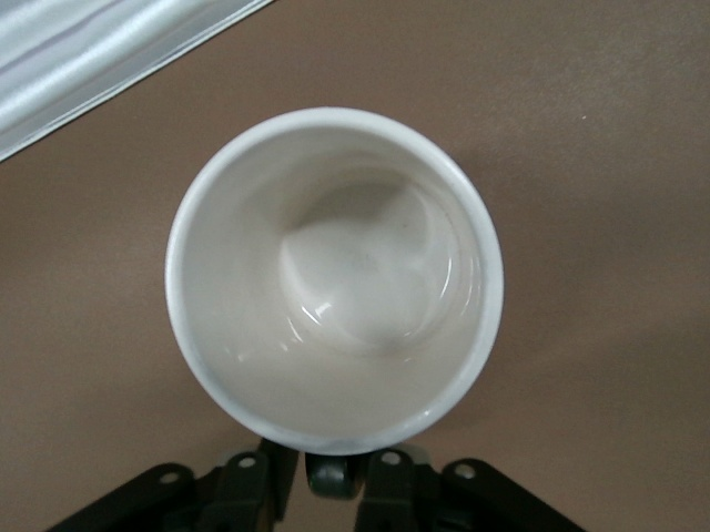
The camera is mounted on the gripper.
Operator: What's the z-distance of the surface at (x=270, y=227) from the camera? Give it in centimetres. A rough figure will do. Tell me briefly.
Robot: The surface at (x=270, y=227) sits about 18 centimetres away.
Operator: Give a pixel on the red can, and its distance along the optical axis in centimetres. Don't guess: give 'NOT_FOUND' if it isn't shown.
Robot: NOT_FOUND
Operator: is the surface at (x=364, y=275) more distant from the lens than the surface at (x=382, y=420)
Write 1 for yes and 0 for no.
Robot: 1
